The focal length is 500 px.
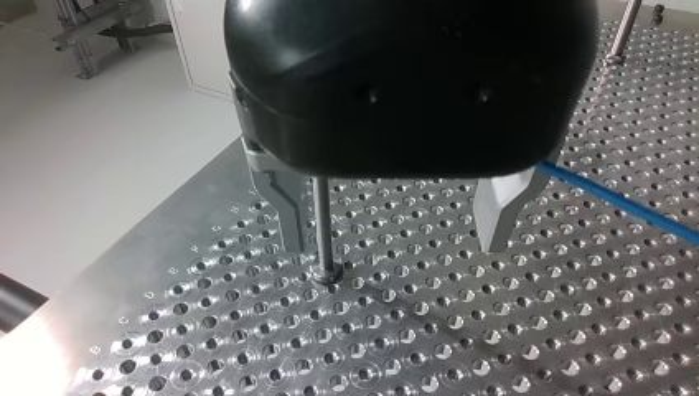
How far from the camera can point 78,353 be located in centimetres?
26.3

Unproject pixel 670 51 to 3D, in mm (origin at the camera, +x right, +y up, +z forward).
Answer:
(317, 163, 505)

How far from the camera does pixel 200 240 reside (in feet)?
1.058

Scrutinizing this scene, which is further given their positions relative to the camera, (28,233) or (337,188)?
(28,233)

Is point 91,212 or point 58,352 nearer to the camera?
point 58,352

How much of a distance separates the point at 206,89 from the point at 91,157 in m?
0.441

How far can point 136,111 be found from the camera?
1691mm

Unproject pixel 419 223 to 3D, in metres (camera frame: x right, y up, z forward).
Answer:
(0.043, -0.007, 0.332)

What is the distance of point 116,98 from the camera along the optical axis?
1.751m

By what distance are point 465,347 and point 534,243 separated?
0.093 meters

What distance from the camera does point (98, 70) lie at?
6.217ft

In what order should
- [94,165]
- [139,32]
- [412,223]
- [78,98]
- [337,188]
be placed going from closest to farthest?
1. [412,223]
2. [337,188]
3. [94,165]
4. [78,98]
5. [139,32]

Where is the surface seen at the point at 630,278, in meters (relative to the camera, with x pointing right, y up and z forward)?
(0.163, -0.038, 0.297)

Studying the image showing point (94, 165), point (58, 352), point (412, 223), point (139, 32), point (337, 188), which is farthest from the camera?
point (139, 32)

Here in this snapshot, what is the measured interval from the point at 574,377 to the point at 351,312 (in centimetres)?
11.8

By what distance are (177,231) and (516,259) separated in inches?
8.57

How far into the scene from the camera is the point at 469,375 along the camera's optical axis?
0.830 ft

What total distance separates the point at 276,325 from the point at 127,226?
1.174 m

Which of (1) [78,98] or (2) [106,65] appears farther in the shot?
(2) [106,65]

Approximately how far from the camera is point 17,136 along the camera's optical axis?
160.5 cm

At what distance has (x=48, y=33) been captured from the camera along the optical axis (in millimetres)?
2138

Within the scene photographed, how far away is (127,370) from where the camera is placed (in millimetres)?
256

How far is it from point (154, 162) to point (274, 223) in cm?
129.6
